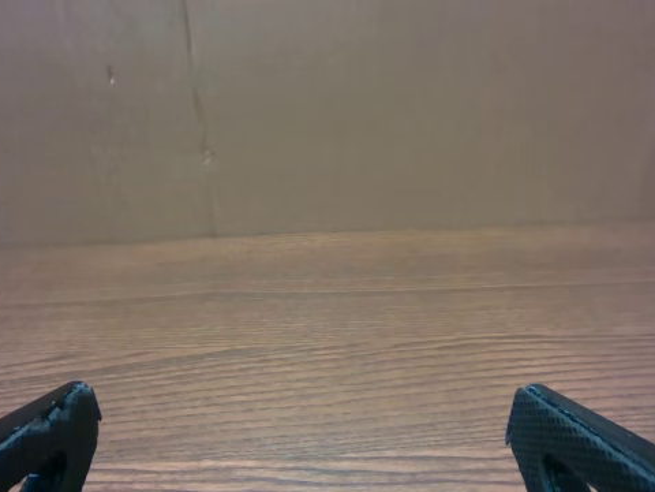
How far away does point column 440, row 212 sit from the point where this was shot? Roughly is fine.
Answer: ~25 inches.
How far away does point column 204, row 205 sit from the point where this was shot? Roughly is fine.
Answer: ~24 inches.
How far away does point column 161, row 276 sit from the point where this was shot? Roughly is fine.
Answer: ~21 inches.
